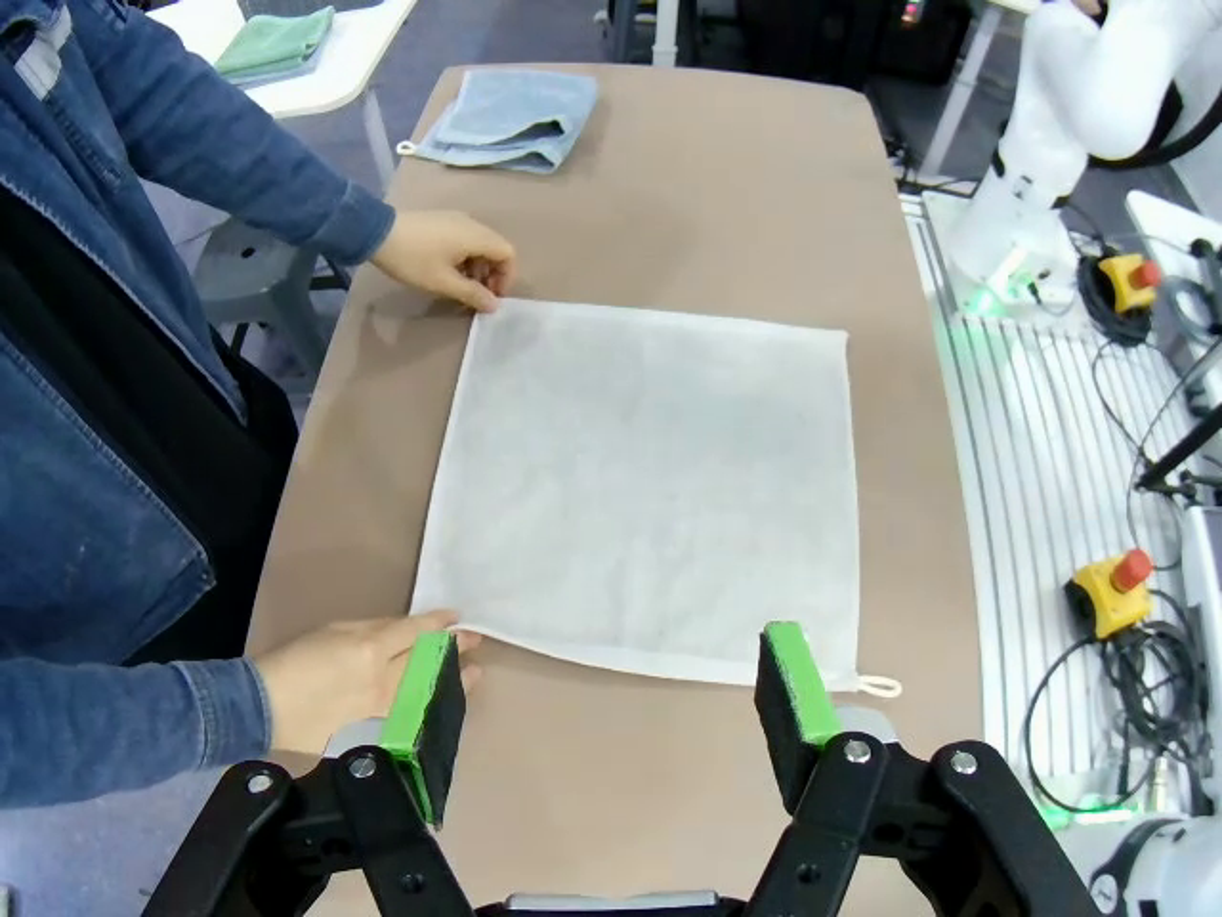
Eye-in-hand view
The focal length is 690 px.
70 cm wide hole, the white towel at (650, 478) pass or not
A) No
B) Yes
B) Yes

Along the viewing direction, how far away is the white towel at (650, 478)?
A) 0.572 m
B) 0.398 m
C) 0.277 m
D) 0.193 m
A) 0.572 m

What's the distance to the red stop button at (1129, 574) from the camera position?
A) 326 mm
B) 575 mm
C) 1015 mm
B) 575 mm

